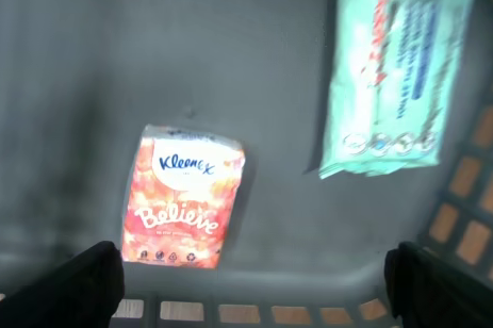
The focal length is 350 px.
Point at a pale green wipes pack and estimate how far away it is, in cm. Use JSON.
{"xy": [404, 4], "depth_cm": 17.4}
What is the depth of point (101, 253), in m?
0.085
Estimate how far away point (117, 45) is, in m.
0.178
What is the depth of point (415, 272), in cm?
8.3
